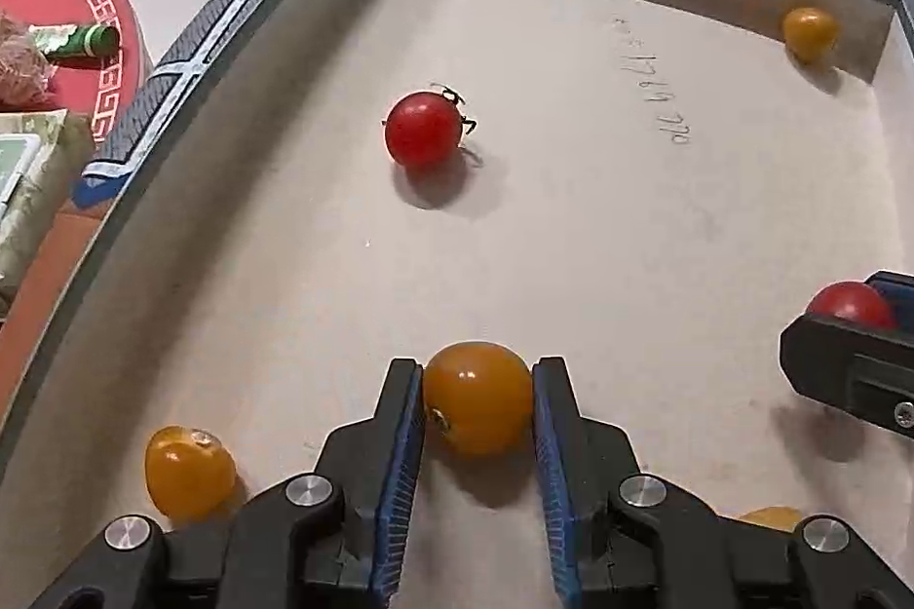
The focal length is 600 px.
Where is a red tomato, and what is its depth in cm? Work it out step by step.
Location: (426, 125)
Endpoints: (386, 142), (461, 114)
Apparent span = √((461 - 386)² + (142 - 114)²) = 80 px
Actual span ≈ 2.1 cm
Distance from the camera = focal length × actual span / apparent span = 600 × 2.1 / 80 = 15.8 cm
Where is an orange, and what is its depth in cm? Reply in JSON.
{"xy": [475, 384], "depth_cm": 11.0}
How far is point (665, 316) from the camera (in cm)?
14.2
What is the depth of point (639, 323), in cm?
14.1
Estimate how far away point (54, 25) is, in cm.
47.9
